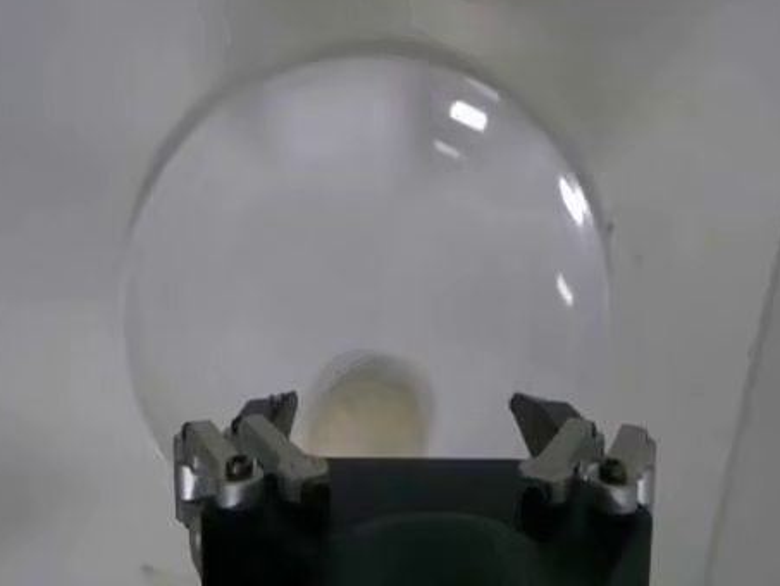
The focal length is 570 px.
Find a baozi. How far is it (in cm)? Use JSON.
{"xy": [372, 409], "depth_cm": 38.1}
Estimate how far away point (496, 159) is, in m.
0.385
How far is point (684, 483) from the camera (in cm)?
43.7
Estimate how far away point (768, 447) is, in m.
0.446
